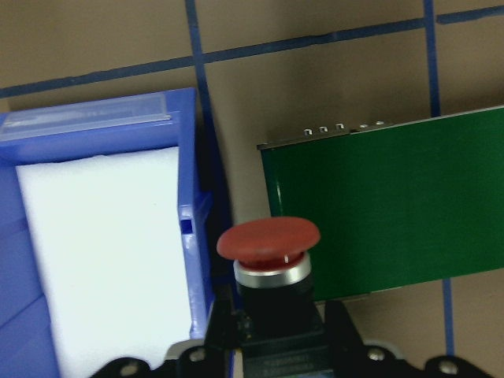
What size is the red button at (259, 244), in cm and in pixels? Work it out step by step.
True size ≈ 4.4 cm
Edge pixels: (218, 251), (319, 235)
Apparent size = sqrt((319 - 218)^2 + (251 - 235)^2) = 102 px
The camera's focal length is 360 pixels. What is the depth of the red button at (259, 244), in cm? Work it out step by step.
Distance = focal length * true size / apparent size = 360 * 4.4 / 102 = 15.5 cm
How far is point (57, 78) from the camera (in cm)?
37.2
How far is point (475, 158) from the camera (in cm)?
31.3
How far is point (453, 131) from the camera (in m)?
0.309
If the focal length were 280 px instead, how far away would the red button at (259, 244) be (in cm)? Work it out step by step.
Distance = focal length * true size / apparent size = 280 * 4.4 / 102 = 12.1 cm
